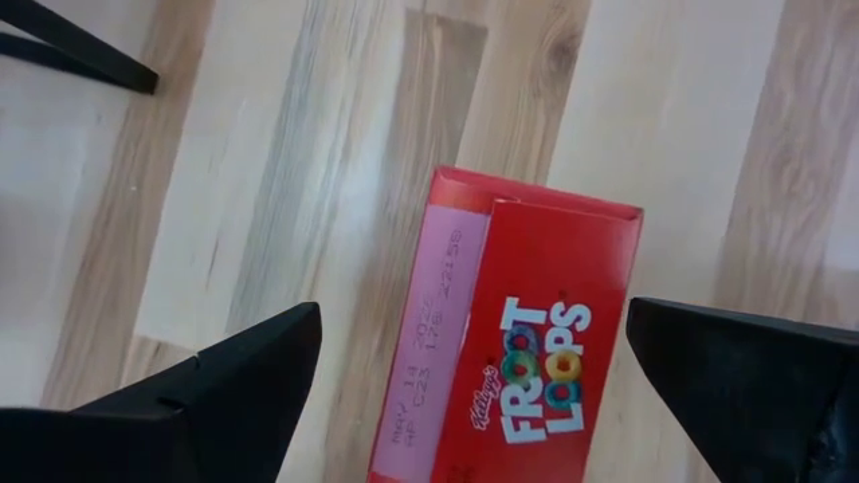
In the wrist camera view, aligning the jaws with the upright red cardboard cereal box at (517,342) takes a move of 11 mm to the right and 4 mm down.
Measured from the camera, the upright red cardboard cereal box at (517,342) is 109 mm away.
